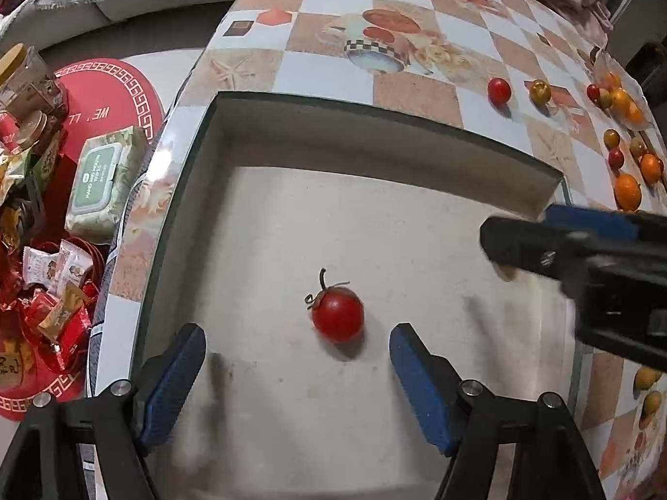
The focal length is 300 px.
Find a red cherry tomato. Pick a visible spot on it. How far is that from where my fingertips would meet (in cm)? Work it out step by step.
Where the fingertips would meet: at (297, 326), depth ≈ 13.1 cm
Red cherry tomato: at (336, 309), depth ≈ 11.6 cm
Ahead = object depth − fingertip depth = 11.6 − 13.1 = -1.5 cm
Right of the fingertips ≈ 1.6 cm
Down from the fingertips ≈ -1.0 cm
Straight-line distance = √(ahead² + right² + down²) = √((-1.5)² + 1.6² + (-1.0)²) = 2.4 cm
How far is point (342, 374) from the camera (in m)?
0.13
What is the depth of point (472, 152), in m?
0.14
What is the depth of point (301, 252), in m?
0.14
